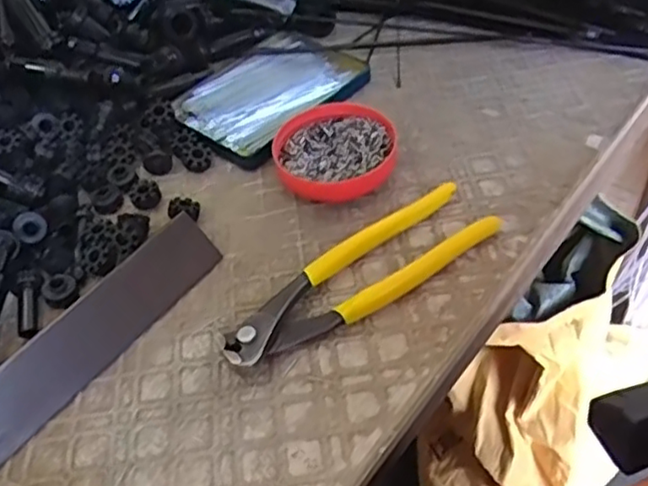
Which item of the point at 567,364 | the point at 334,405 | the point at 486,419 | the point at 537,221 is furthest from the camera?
the point at 486,419

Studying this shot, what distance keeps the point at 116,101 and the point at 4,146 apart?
0.080 meters

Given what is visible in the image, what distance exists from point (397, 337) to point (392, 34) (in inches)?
11.05

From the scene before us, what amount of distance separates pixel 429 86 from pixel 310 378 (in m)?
0.256

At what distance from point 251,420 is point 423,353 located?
0.296 ft

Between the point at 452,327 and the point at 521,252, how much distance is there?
6.4 cm

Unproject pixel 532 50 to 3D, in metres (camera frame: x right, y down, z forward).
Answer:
(0.159, -0.147, 0.511)

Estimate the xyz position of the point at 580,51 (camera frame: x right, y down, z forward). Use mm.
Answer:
(193, -144, 506)

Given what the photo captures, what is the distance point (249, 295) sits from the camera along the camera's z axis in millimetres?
373

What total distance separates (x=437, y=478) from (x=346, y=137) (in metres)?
0.694

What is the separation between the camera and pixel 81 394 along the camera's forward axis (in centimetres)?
34.5

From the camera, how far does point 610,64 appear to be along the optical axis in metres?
0.488

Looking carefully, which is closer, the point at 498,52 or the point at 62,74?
the point at 62,74

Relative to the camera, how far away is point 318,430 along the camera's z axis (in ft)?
1.029

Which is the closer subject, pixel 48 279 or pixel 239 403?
pixel 239 403

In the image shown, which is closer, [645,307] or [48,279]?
[48,279]

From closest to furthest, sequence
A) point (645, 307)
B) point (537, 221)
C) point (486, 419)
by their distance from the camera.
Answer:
point (537, 221) < point (486, 419) < point (645, 307)

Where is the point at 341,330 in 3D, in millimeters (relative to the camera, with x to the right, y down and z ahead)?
(9, 45, 349)

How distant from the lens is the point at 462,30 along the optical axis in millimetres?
534

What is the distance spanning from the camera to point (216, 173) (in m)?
0.450

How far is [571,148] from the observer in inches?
16.83

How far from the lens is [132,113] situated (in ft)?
1.571

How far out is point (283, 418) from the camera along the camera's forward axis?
0.321 m
